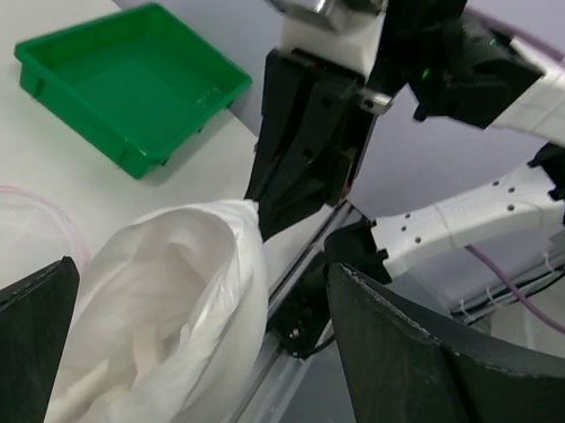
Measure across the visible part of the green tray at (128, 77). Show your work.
Actual size ~ 24.5 cm
Edges: (68, 28), (196, 130)
Size in pixels = sqrt((196 - 68)**2 + (130 - 28)**2) = 164 px
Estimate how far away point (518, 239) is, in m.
0.735
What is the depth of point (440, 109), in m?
0.322
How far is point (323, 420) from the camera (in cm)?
54.2
